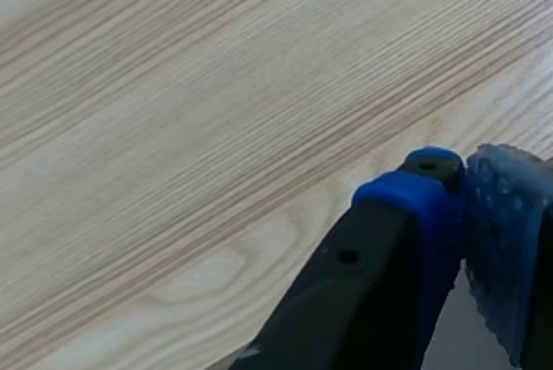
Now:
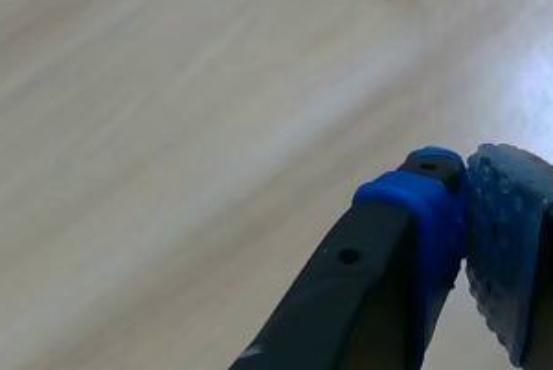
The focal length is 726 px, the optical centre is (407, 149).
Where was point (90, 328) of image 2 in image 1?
out of view
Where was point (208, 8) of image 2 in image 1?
out of view
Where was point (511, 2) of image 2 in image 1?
out of view
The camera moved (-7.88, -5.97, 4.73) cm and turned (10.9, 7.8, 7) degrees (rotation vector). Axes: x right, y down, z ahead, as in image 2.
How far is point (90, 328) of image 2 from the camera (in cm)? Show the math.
In image 1: out of view, so can't triangulate
Depth ≈ 26.6 cm
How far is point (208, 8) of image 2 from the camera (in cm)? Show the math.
In image 1: out of view, so can't triangulate
Depth ≈ 35.3 cm
